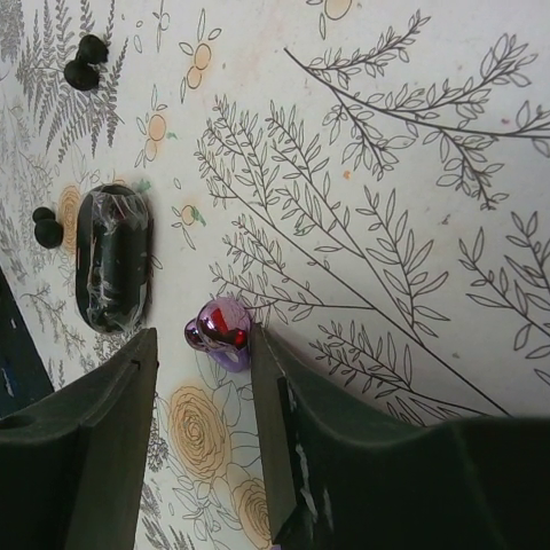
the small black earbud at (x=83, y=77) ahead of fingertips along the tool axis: 138 mm
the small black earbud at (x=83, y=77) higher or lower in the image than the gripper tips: higher
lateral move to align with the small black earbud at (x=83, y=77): left 62 mm
